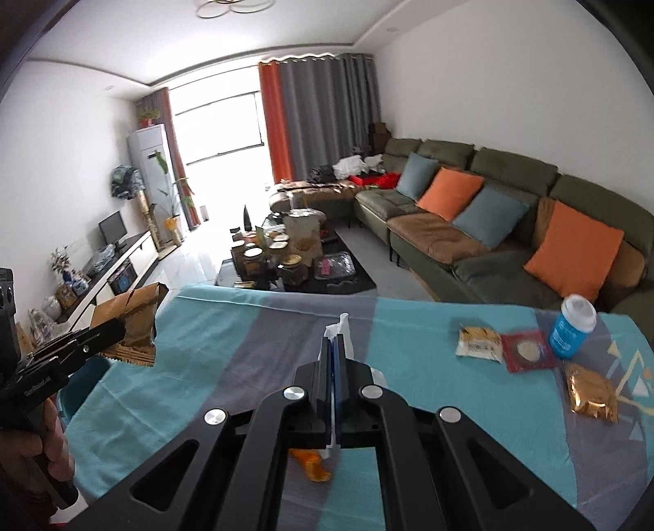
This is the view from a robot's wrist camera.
Q: How far does pixel x=284, y=210 lie from the point of view of this shot?
A: 86.2 inches
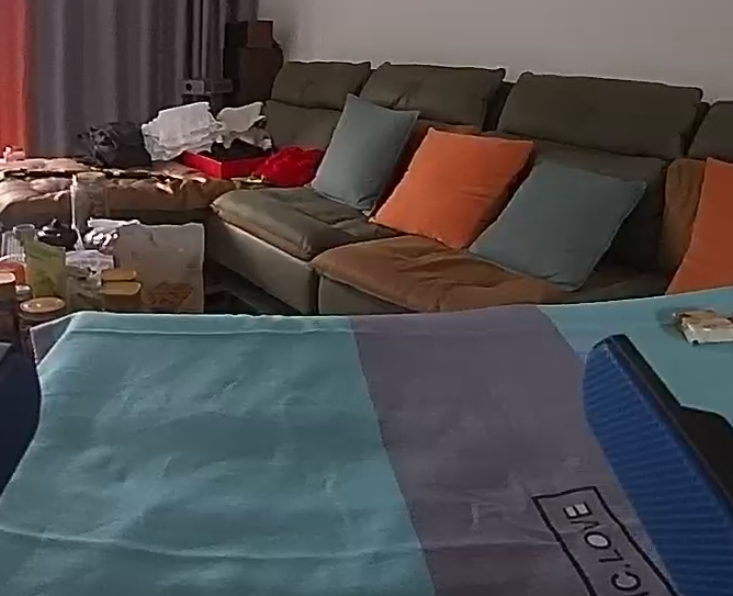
Q: How far does pixel x=352, y=49 lie from the point of view of this shot?
A: 125.2 inches
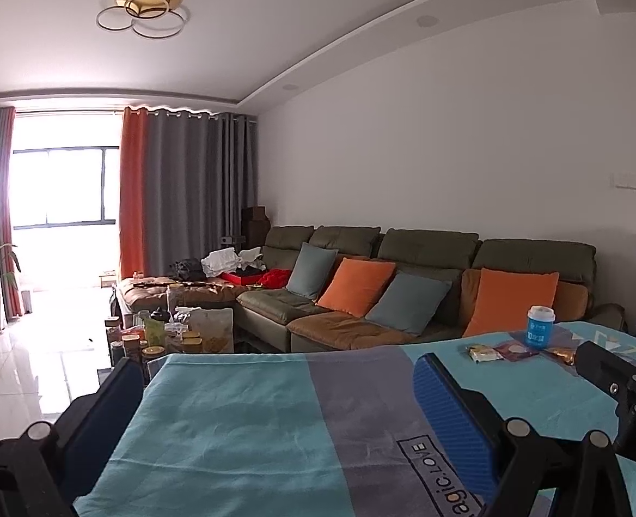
Q: How far does pixel x=191, y=29 lie from the point of view of this shot?
A: 77.7 inches
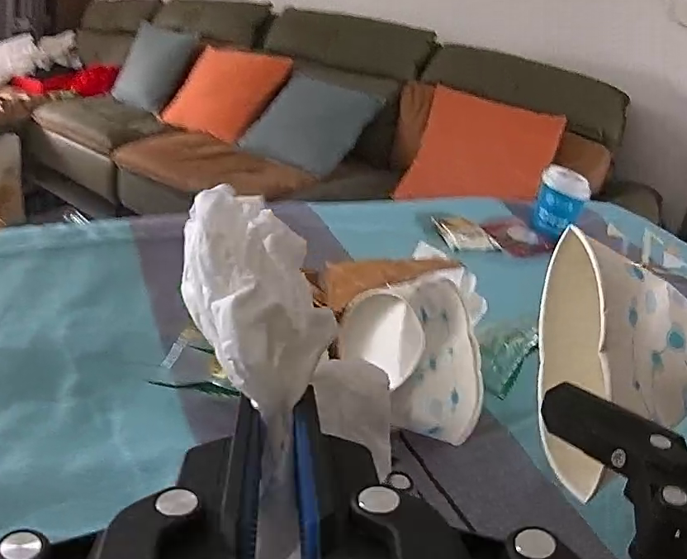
Q: How far does pixel x=437, y=50 lie from the point of view of this shot?
A: 67.2 inches
